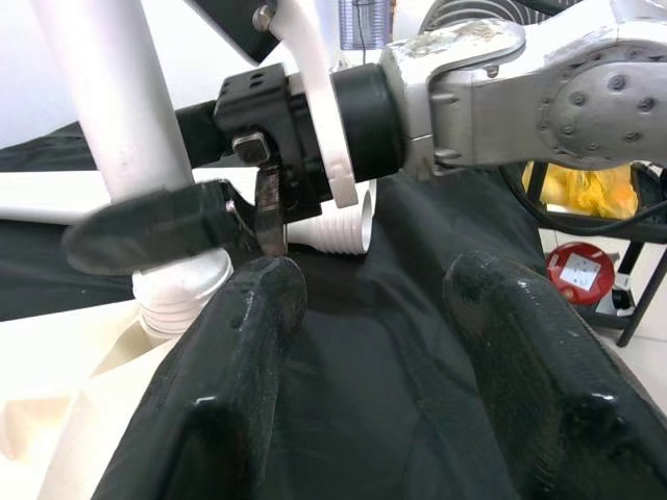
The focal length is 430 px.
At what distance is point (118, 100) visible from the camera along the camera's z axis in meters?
0.16

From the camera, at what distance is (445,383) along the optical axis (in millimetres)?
208

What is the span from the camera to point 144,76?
15.7cm

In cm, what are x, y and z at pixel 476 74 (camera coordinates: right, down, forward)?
(5.3, -6.5, 15.5)

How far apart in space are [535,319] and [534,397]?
0.038 ft

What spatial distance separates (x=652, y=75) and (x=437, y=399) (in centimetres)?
15.8

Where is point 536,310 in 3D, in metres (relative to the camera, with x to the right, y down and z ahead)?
(0.032, 0.010, 0.067)

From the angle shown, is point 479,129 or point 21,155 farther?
point 21,155

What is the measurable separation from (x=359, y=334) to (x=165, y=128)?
145 mm

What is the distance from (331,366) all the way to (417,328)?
54mm

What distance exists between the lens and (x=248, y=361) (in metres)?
0.06

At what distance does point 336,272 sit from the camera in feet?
0.93

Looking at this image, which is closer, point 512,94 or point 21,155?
point 512,94

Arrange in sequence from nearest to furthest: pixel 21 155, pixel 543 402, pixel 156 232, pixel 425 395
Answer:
pixel 543 402 < pixel 156 232 < pixel 425 395 < pixel 21 155

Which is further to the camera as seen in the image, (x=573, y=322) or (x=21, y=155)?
(x=21, y=155)

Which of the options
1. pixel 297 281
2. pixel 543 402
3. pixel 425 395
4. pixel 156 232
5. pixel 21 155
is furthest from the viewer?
pixel 21 155

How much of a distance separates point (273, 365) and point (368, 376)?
15.2cm

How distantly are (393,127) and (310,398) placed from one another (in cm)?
13.4

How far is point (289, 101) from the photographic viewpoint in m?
0.16

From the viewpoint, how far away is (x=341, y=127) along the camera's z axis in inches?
6.27

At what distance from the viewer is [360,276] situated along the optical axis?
0.911ft

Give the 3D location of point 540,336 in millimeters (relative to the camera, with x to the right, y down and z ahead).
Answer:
(31, 13, 62)

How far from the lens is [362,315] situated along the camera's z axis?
25.0 centimetres
